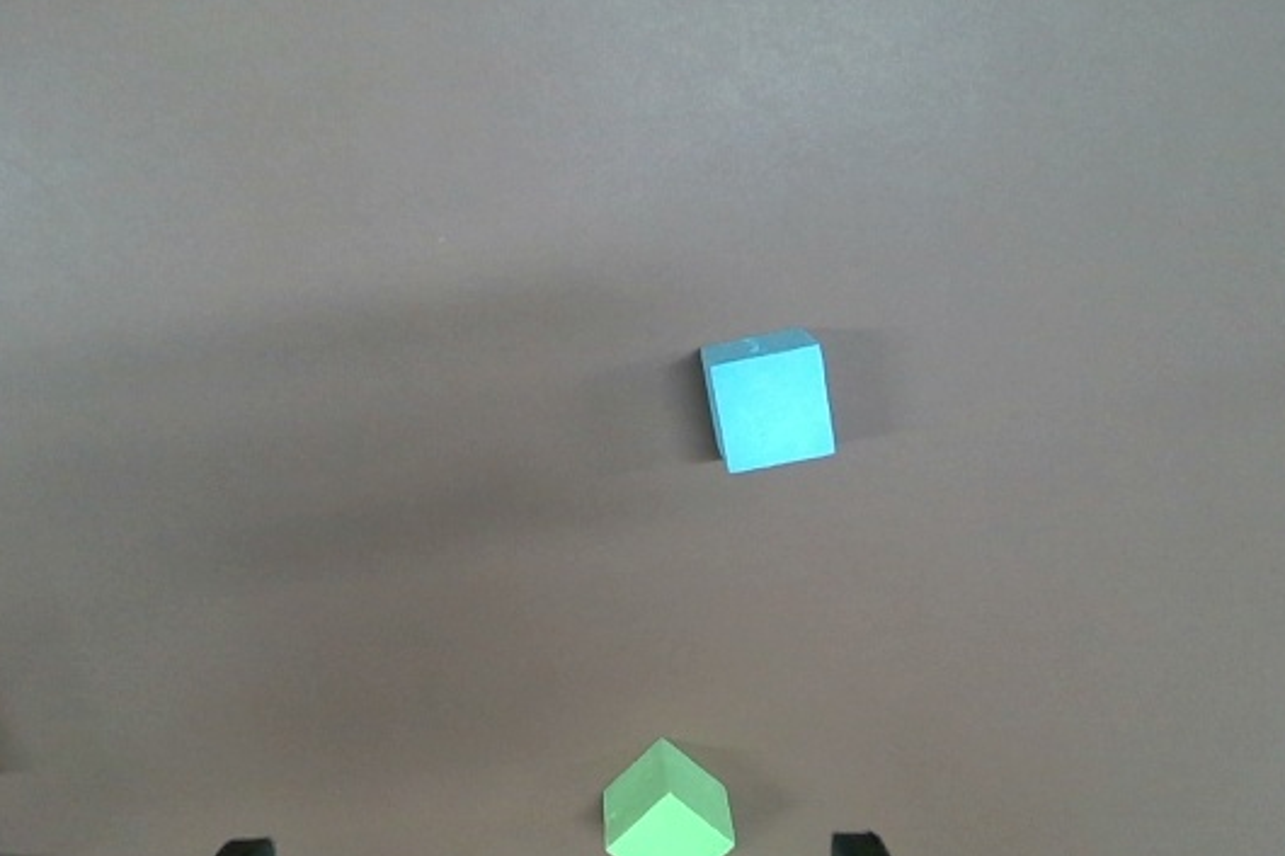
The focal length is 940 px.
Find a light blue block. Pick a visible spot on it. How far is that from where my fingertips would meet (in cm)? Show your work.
Where the fingertips would meet: pixel (557, 842), depth ≈ 16.4 cm
Light blue block: pixel (767, 381), depth ≈ 48.9 cm
Forward = object depth - fingertip depth = 48.9 - 16.4 = 32.5 cm
Right of the fingertips ≈ 8.8 cm
Down from the fingertips ≈ -12.2 cm
Total distance = sqrt(forward^2 + right^2 + down^2) = sqrt(32.5^2 + 8.8^2 + (-12.2)^2) = 35.8 cm
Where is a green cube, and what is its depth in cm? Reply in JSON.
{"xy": [665, 811], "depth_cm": 58.3}
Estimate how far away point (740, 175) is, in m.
0.511
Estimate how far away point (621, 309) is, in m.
0.535
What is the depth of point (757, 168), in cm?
50.9
